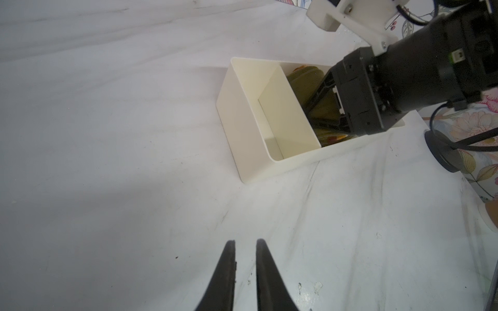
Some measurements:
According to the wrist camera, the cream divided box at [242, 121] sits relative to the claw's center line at 0.031 metres up.
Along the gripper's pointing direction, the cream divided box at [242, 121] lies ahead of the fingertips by 0.118 metres.
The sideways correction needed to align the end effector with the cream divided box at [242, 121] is 0.002 metres left.
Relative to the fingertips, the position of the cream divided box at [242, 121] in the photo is higher.
